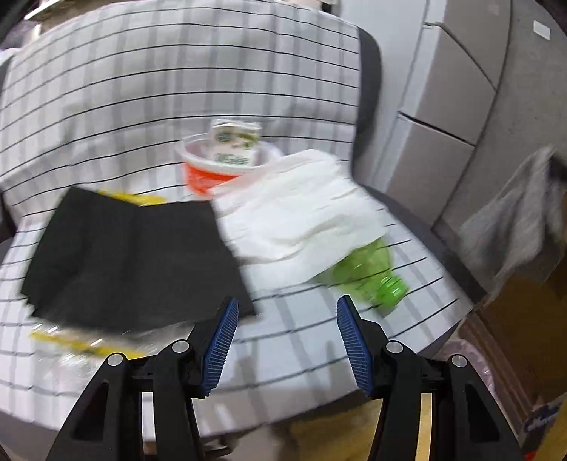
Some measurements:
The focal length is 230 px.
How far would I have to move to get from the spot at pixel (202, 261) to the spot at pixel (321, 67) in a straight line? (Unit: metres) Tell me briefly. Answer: The spot at pixel (202, 261) and the spot at pixel (321, 67) are 0.378m apart.
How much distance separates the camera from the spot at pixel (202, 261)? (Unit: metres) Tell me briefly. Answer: The spot at pixel (202, 261) appears at a camera distance of 0.214m.
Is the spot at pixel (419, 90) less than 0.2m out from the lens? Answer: No.
